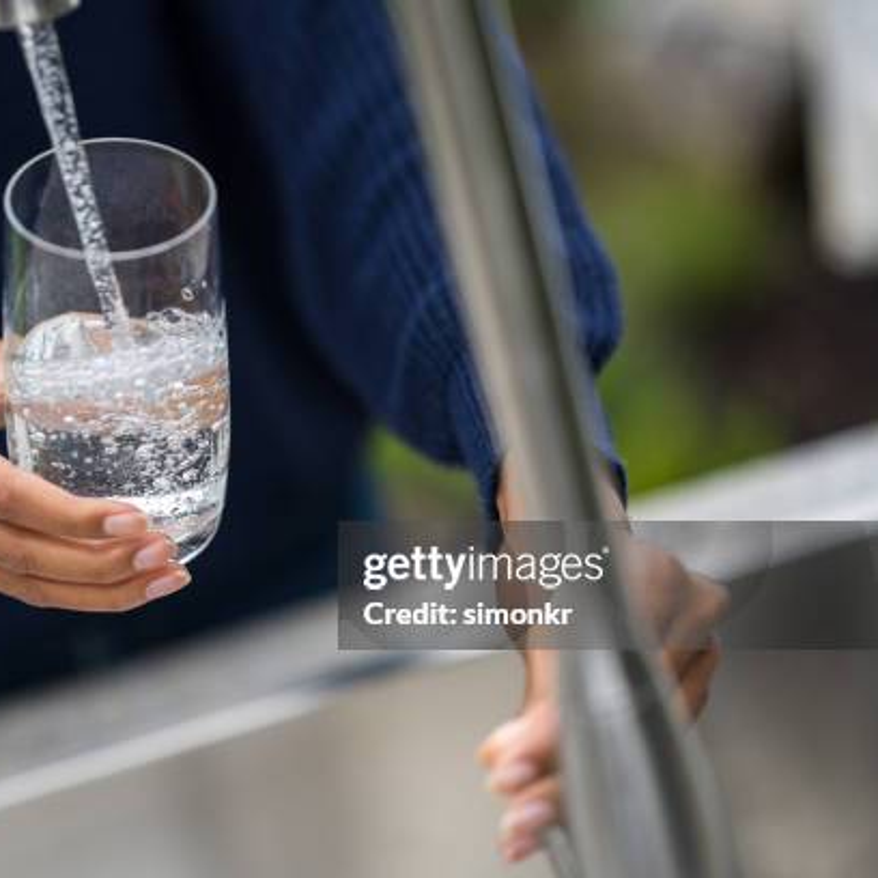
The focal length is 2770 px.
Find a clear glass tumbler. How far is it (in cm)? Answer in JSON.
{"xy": [134, 369], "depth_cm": 85.7}
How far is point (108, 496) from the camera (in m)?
0.859
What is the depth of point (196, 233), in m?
0.880
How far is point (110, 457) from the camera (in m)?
0.856
